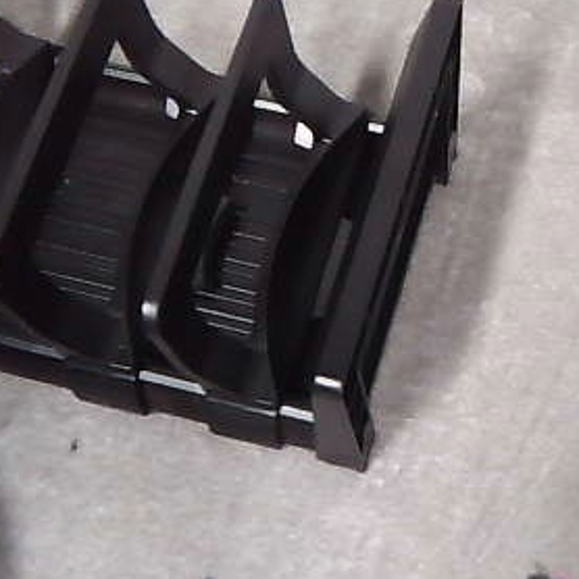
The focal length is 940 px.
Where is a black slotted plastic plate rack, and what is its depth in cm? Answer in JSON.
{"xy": [192, 225], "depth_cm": 24.1}
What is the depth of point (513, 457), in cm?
29.4
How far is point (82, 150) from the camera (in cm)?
33.2
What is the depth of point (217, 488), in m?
0.297
